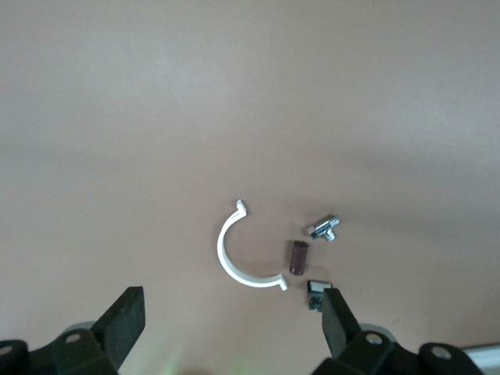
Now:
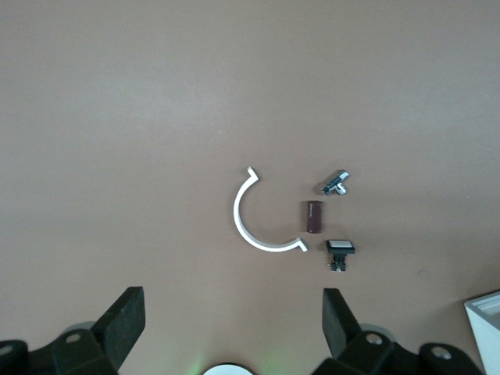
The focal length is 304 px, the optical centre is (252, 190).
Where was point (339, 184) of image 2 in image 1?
[328, 231]
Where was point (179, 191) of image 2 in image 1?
[164, 213]
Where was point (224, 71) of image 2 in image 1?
[224, 98]
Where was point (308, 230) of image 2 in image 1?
[290, 269]
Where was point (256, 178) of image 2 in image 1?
[245, 213]
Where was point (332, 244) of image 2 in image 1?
[312, 287]
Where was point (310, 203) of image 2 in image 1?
[296, 245]
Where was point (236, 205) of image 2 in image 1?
[221, 236]
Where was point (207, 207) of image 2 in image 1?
[191, 233]
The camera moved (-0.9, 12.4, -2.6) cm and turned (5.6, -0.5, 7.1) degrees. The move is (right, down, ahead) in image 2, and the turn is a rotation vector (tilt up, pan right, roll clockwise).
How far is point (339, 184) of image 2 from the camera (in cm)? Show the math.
In image 1: (328, 231)
Lens distortion: small
Corrected for the turn = (328, 231) rotated by (-5.6, 0.5, -7.1) degrees = (339, 252)
Shift in y = 252 - 184 = 68 px
Pixels from centre = 252 - 190 = 62 px
Depth = (focal length * move down - pixels from centre * move ahead) / shift = (304 * 12.4 - 62 * (-2.6)) / 68 = (3769.6 - (-161.2)) / 68 = 3930.8 / 68 = 57.8 cm
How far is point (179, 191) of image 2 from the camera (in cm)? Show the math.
In image 1: (164, 213)
Lens distortion: small
Corrected for the turn = (164, 213) rotated by (-5.6, 0.5, -7.1) degrees = (171, 254)
Shift in y = 254 - 191 = 63 px
Pixels from centre = 254 - 190 = 64 px
Depth = (focal length * move down - pixels from centre * move ahead) / shift = (304 * 12.4 - 64 * (-2.6)) / 63 = (3769.6 - (-166.4)) / 63 = 3936 / 63 = 62.5 cm
